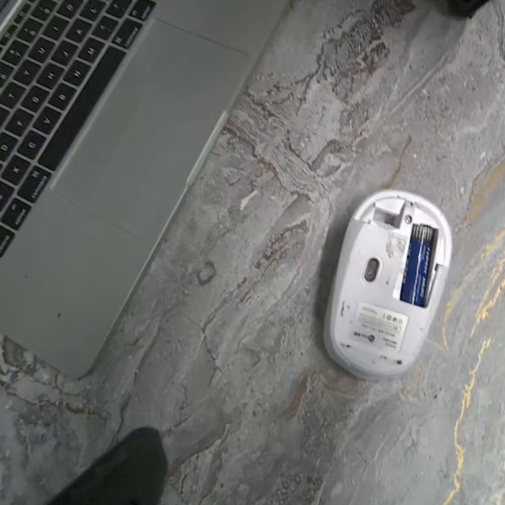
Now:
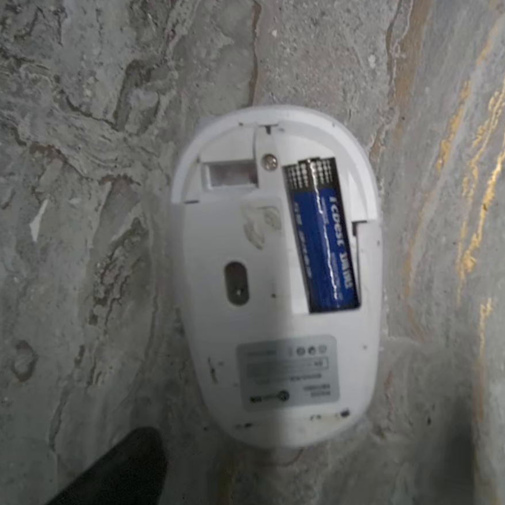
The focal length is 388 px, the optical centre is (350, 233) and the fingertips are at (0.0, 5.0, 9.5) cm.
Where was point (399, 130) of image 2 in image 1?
[466, 230]
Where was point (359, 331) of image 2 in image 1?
[421, 320]
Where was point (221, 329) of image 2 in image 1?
[355, 289]
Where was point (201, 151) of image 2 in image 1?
[376, 201]
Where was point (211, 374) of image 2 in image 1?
[341, 310]
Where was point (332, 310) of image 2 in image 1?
[411, 303]
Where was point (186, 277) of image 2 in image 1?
[350, 256]
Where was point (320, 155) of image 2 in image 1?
[431, 225]
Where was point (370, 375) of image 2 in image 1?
[418, 347]
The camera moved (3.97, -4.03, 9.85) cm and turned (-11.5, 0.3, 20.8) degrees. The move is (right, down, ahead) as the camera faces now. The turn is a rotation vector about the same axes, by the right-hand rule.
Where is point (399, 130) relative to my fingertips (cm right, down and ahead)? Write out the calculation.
Same point in image 1: (466, 230)
Lens distortion: small
With the camera's turn undone = (466, 230) rotated by (11.5, -0.3, -20.8) degrees = (444, 110)
Parallax in x = 444 - 399 = 45 px
Pixels from centre = 444 - 350 = 94 px
Depth = (focal length × move right - pixels from centre × move ahead) / parallax = (388 × 3.97 - 94 × 9.85) / 45 = (1540.36 - 925.9) / 45 = 614.46 / 45 = 13.7 cm
Right of the camera ≈ 1.7 cm
Down from the camera ≈ -3.4 cm
From the fingertips = (right, down, depth) - fingertips = (1.7, -3.4, 13.7) - (0.0, 5.0, 9.5) = (1.7, -8.4, 4.2) cm
Between the fingers? no
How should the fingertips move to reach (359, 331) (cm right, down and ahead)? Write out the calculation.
Same point in image 1: (421, 320)
Lens distortion: small
With the camera's turn undone = (421, 320) rotated by (11.5, -0.3, -20.8) degrees = (430, 213)
Parallax in y = 213 - 331 = -118 px
Pixels from centre = 213 - 233 = -20 px
Depth = (focal length × move down - pixels from centre × move ahead) / parallax = (388 × (-4.03) - (-20) × 9.85) / (-118) = (-1563.64 - (-197)) / (-118) = -1366.64 / (-118) = 11.6 cm
Right of the camera ≈ 0.2 cm
Down from the camera ≈ 2.7 cm
From the fingertips = (right, down, depth) - fingertips = (0.2, 2.7, 11.6) - (0.0, 5.0, 9.5) = (0.2, -2.3, 2.1) cm
Between the fingers? no
